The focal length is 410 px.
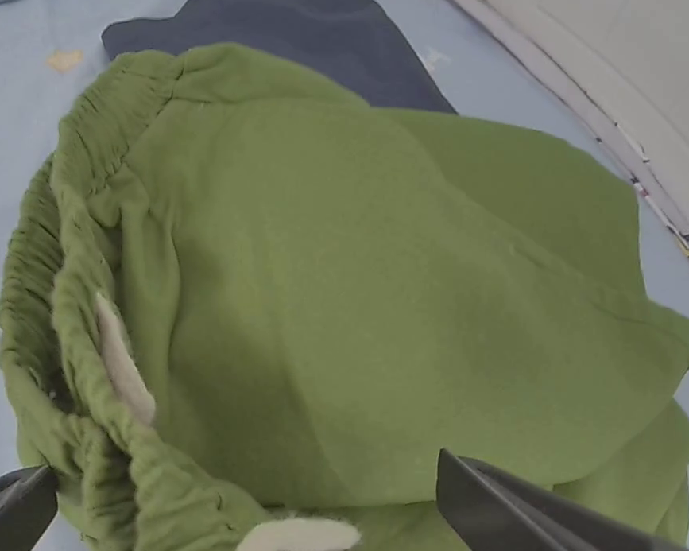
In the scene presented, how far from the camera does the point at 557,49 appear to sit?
1.208 ft

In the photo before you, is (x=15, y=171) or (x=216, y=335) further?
(x=15, y=171)

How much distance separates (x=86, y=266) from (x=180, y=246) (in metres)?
0.036

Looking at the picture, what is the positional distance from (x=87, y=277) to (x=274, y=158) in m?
0.079

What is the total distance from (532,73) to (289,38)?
231mm

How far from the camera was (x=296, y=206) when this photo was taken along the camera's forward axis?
14.6cm

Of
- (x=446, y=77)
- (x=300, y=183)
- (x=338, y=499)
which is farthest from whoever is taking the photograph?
(x=446, y=77)

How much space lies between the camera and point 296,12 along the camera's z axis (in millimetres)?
307

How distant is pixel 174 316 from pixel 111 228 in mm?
39

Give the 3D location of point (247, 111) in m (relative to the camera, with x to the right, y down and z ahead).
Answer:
(-0.036, -0.065, 0.153)

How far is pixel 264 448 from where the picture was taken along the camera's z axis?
11.9cm

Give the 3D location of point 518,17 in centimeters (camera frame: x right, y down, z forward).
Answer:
(19.7, -26.4, 39.1)

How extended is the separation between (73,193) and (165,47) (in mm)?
203

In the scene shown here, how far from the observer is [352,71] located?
0.283 metres

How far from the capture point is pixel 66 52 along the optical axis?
259 mm

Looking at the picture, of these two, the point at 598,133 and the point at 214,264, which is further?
the point at 598,133

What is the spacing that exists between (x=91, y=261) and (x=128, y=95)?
7.9cm

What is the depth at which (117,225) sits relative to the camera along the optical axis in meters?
0.127

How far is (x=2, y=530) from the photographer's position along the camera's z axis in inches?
2.00

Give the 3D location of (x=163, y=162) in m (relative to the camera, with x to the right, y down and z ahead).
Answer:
(-0.067, -0.043, 0.141)

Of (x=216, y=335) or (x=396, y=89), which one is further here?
(x=396, y=89)

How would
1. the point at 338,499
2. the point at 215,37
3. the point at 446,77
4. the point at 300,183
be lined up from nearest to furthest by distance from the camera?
the point at 338,499, the point at 300,183, the point at 215,37, the point at 446,77

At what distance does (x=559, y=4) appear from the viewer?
34.7 cm
